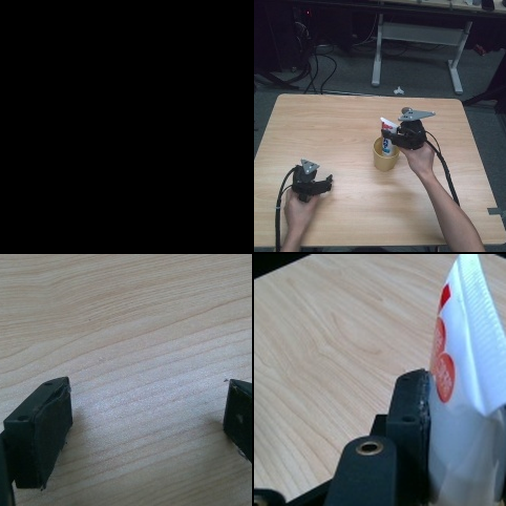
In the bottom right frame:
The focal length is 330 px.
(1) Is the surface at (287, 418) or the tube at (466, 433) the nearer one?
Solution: the tube at (466, 433)
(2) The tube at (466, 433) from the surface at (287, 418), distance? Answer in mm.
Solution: 261 millimetres
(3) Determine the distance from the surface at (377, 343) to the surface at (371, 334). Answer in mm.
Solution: 17 millimetres
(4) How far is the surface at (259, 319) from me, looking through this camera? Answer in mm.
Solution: 419 millimetres
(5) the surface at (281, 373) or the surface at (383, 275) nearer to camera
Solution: the surface at (281, 373)
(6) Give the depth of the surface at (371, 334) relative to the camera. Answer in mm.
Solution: 368 millimetres
